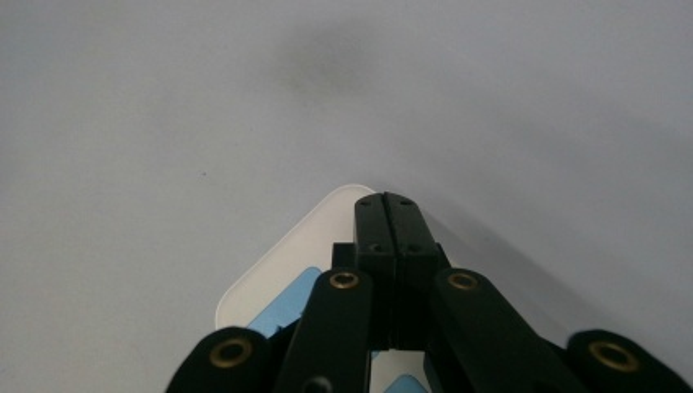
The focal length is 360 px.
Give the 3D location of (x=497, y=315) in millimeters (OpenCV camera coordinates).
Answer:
(26, 20, 60)

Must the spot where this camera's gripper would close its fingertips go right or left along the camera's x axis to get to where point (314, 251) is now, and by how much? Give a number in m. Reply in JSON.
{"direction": "left", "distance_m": 0.019}

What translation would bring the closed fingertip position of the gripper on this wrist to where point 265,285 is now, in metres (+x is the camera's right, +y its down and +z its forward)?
(-0.035, 0.023, 0.003)

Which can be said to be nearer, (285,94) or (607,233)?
(607,233)

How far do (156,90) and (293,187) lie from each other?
0.388ft

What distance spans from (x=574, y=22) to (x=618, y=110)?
48 mm

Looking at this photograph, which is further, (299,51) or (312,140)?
(299,51)

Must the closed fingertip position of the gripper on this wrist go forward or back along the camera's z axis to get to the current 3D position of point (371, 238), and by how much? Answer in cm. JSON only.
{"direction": "back", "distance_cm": 3.2}

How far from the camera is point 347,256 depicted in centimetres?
8.5

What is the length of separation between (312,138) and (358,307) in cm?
11.7

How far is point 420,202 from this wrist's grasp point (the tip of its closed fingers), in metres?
0.038

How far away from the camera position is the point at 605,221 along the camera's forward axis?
0.124m

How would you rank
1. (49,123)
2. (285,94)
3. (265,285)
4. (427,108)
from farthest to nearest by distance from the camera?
(49,123)
(285,94)
(427,108)
(265,285)

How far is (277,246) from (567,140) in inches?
4.65

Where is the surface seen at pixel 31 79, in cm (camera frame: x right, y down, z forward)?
(-22.2, -8.2, 25.0)

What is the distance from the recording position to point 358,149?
160mm

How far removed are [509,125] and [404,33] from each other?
72 mm

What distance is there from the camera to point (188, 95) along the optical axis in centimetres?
20.1

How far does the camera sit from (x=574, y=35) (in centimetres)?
15.4

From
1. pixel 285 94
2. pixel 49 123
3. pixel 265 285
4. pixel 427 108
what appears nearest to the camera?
pixel 265 285

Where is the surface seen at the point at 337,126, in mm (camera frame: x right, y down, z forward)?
(-4, -32, 167)

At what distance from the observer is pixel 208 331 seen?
0.475 feet

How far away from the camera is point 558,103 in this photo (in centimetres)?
14.4

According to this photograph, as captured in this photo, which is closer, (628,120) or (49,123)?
(628,120)

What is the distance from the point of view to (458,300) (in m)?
0.065

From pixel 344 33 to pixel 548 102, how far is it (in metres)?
0.106

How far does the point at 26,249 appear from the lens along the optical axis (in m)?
0.188
